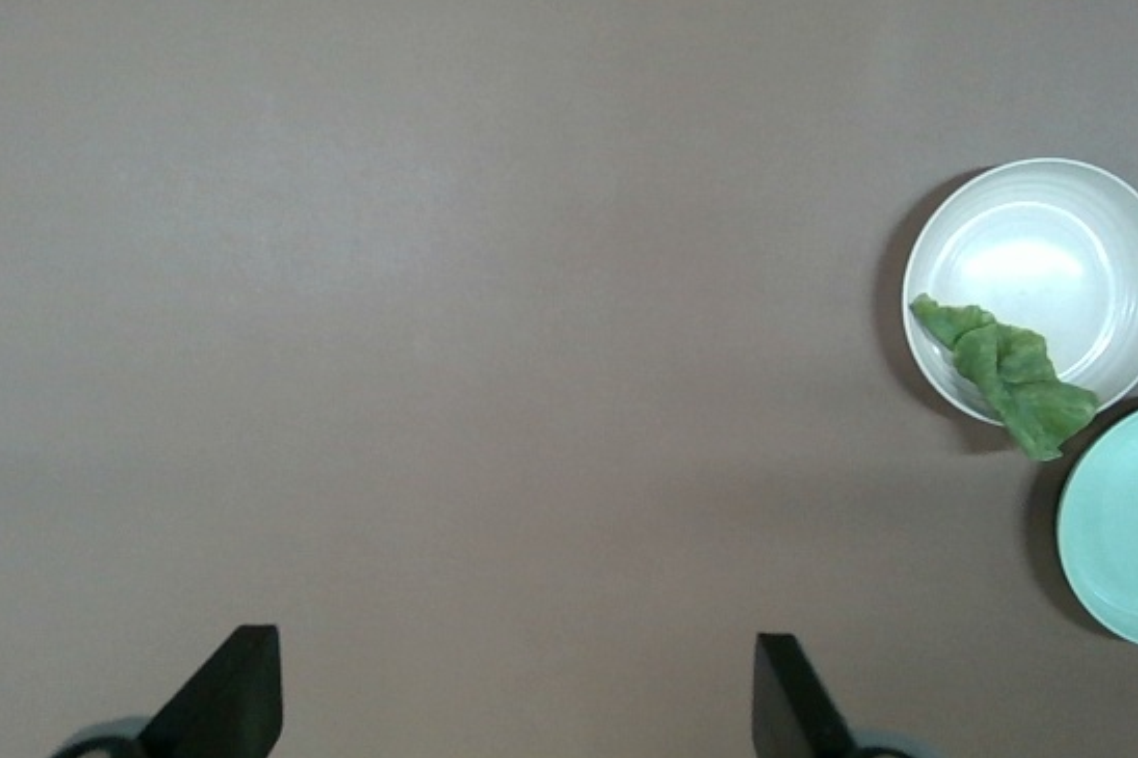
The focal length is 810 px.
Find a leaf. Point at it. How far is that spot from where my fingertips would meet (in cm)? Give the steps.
Where the fingertips would meet: pixel (518, 672), depth ≈ 16.4 cm
Leaf: pixel (1004, 372), depth ≈ 59.6 cm
Ahead = object depth − fingertip depth = 59.6 − 16.4 = 43.2 cm
Right of the fingertips ≈ 33.4 cm
Down from the fingertips ≈ -5.9 cm
Straight-line distance = √(ahead² + right² + down²) = √(43.2² + 33.4² + (-5.9)²) = 54.9 cm
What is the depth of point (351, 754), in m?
0.66
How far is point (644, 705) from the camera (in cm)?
64.8
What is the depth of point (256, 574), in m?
0.64
